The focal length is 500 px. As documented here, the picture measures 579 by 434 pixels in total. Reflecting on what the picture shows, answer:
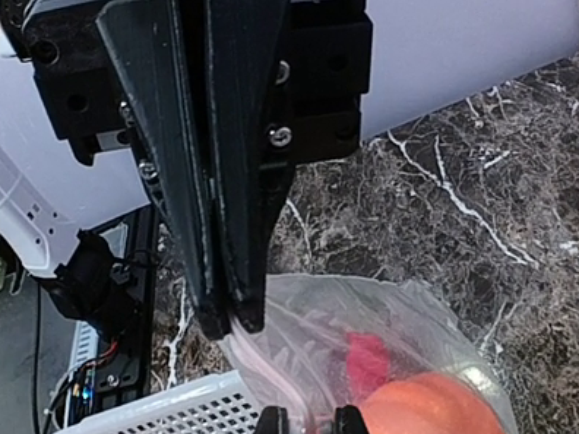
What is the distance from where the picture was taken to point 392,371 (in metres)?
0.204

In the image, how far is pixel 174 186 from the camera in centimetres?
9.4

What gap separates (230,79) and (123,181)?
683mm

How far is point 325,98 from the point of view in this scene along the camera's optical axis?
15.6cm

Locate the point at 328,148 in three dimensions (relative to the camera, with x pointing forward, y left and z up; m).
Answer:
(0.162, -0.013, 0.022)

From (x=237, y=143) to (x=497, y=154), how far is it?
0.526m

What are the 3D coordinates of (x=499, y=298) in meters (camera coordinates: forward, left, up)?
(0.437, -0.195, -0.079)

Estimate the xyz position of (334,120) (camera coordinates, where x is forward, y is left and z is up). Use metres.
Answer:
(0.158, -0.014, 0.031)

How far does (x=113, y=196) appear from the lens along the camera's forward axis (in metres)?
0.758

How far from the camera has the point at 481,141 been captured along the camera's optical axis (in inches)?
22.65

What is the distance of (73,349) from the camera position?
60.8 cm

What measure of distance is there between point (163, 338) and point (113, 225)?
0.271 m

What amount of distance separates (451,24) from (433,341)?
1.729 ft

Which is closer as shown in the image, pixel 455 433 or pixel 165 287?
pixel 455 433

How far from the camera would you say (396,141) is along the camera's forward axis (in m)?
0.639

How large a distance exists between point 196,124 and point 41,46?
2.30 inches

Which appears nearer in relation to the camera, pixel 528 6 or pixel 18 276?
pixel 528 6

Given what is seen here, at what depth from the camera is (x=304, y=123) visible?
155 mm

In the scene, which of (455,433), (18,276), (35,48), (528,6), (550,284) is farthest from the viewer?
(18,276)

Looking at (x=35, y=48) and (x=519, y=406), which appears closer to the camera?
(x=35, y=48)

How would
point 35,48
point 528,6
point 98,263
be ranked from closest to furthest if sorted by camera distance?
point 35,48, point 98,263, point 528,6

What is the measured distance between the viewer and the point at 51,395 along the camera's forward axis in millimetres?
569

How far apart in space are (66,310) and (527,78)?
25.77 inches
